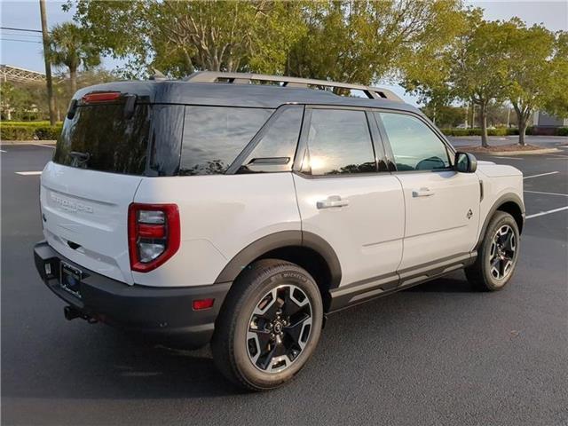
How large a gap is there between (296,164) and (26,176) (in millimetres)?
12981

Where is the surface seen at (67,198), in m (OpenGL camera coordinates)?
(-1.36, 0.09, -3.04)

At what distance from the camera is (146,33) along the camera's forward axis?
1744 centimetres

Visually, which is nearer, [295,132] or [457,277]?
[295,132]

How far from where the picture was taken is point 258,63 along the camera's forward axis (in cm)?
1683

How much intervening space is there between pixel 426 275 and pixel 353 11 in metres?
20.8

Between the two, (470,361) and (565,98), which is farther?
(565,98)

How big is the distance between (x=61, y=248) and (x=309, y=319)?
5.51 ft

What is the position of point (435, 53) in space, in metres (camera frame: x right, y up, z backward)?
(7.08, 7.45, -22.64)

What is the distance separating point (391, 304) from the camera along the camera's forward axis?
175 inches

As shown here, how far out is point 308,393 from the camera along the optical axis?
2.97m

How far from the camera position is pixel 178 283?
8.41ft

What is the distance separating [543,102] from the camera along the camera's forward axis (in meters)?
24.9

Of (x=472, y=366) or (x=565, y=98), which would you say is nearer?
(x=472, y=366)

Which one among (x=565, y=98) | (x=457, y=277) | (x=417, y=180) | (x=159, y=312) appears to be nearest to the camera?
(x=159, y=312)

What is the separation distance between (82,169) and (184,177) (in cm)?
83

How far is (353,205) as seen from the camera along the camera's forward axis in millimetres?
3258

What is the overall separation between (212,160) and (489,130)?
57.7 meters

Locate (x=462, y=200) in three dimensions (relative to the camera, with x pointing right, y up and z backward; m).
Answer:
(1.54, 0.11, -4.16)

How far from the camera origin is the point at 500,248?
15.7 feet

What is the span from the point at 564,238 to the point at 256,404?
20.1 ft

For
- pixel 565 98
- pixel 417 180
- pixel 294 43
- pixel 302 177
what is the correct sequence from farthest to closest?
pixel 565 98 > pixel 294 43 > pixel 417 180 > pixel 302 177

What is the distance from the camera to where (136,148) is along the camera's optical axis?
2.68 metres
